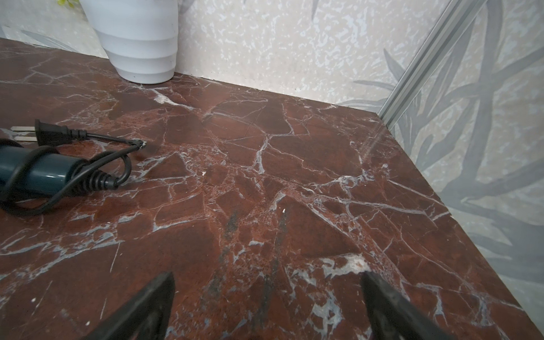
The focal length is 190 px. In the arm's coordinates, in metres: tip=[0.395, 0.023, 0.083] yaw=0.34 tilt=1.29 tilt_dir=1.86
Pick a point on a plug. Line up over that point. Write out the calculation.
Plug: pixel (53, 135)
Going straight down, the gripper lands at: (250, 317)
Error right in the image ≈ -0.221 m
Error up in the image ≈ 0.134 m
Image right, in the arm's axes = (cos(yaw), sin(yaw)) = (cos(0.34), sin(0.34)) = (0.943, 0.333)
Image up, in the arm's axes = (-sin(yaw), cos(yaw)) = (-0.333, 0.943)
Move = error right × image right + error up × image up = -0.221 × (0.943, 0.333) + 0.134 × (-0.333, 0.943) = (-0.253, 0.053) m
Target = tip + move = (0.395, 0.023) + (-0.253, 0.053) = (0.142, 0.076) m
Distance to move = √((-0.253)² + 0.053²) = 0.258 m
Already lined up (within 0.02 m)? 0.258 ≥ 0.02, so no
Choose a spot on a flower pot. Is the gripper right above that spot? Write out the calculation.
Flower pot: pixel (135, 26)
Going straight down, the gripper lands at: (250, 317)
Error right in the image ≈ -0.188 m
Error up in the image ≈ 0.278 m
Image right, in the arm's axes = (cos(yaw), sin(yaw)) = (cos(0.34), sin(0.34)) = (0.943, 0.333)
Image up, in the arm's axes = (-sin(yaw), cos(yaw)) = (-0.333, 0.943)
Move = error right × image right + error up × image up = -0.188 × (0.943, 0.333) + 0.278 × (-0.333, 0.943) = (-0.270, 0.200) m
Target = tip + move = (0.395, 0.023) + (-0.270, 0.200) = (0.125, 0.223) m
Distance to move = √((-0.270)² + 0.200²) = 0.336 m
Lined up (within 0.02 m)? 0.336 ≥ 0.02, so no
